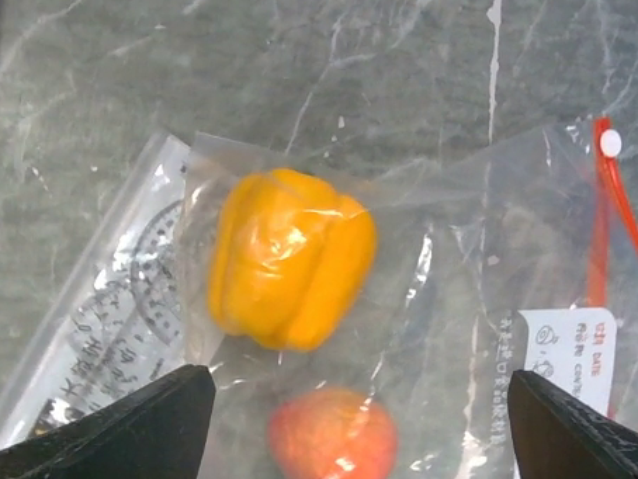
After mirroring the image left-to-right, would the pepper @ column 295, row 231 sit to the right or left of the orange zip strip @ column 610, row 193?
Right
Would moving the orange zip strip @ column 610, row 193 a bit to the right, as the camera sees it, bring it sideways closer to the pepper @ column 295, row 231?
No
